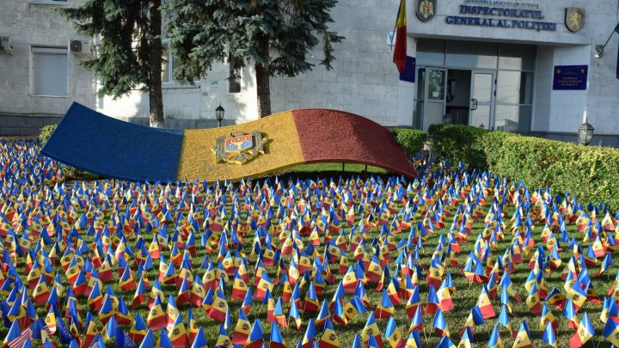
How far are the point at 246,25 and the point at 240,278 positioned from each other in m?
10.2

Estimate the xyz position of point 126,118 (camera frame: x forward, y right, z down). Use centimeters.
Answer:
(2100, -631, -193)

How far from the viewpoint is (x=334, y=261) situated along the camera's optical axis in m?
6.14

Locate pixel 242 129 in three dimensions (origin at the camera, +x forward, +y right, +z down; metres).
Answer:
(11.84, -1.31, -0.87)

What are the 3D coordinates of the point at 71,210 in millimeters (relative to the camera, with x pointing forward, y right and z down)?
(7887, -3084, 469)

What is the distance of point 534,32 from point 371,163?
11124 mm

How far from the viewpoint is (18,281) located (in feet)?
15.0

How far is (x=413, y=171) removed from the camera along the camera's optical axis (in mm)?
11523

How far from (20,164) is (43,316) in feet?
29.3

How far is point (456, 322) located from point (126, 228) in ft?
13.5

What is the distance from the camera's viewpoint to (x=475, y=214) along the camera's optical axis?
8391mm

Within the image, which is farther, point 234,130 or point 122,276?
point 234,130

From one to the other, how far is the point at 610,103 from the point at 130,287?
18706 millimetres

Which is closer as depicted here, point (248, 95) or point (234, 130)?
point (234, 130)

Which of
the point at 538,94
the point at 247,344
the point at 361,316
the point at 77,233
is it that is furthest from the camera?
the point at 538,94

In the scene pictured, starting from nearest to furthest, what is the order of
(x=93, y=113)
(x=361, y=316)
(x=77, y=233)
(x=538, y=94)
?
(x=361, y=316) < (x=77, y=233) < (x=93, y=113) < (x=538, y=94)

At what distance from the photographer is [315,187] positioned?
1048cm

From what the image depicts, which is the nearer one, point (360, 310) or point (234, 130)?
point (360, 310)

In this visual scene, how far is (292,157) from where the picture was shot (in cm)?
1087

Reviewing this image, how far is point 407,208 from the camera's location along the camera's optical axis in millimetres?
8125

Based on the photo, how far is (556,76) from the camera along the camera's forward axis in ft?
66.5

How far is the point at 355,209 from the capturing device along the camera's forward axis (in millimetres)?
9156

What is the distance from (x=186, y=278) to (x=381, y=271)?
171 centimetres
